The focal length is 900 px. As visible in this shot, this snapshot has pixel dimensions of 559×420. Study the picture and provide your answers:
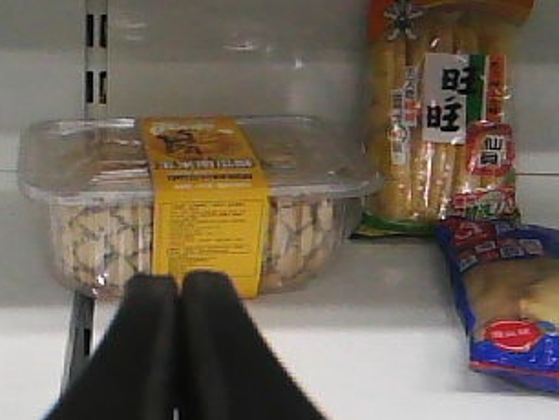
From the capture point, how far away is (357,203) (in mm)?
722

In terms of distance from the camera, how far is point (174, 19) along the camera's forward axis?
2.371 feet

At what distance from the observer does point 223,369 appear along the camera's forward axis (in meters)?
0.092

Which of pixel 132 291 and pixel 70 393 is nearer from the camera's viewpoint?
pixel 70 393

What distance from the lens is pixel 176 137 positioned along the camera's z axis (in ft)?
2.060

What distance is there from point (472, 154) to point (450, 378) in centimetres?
22.4

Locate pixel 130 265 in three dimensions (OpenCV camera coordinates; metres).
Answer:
(-0.097, 0.037, 0.588)

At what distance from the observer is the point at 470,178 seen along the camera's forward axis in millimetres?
717

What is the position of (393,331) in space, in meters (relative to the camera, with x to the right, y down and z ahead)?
(0.071, 0.076, 0.594)

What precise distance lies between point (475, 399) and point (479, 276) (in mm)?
101

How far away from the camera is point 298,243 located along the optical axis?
1.981 feet

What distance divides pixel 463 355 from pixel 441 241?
0.132 meters

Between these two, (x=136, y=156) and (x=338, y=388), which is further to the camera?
(x=136, y=156)

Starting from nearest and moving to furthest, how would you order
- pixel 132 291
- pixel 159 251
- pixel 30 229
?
pixel 132 291, pixel 159 251, pixel 30 229

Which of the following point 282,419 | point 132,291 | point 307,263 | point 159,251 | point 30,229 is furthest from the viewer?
point 30,229

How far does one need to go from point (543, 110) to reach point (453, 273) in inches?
9.13

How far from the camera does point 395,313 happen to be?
24.28 inches

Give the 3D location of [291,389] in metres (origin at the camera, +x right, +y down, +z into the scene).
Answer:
(0.001, 0.017, 0.090)

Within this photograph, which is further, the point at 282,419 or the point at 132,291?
the point at 132,291

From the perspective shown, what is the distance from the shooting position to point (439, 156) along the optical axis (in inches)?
28.06

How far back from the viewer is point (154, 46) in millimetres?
730

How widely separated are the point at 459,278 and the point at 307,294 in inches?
3.95
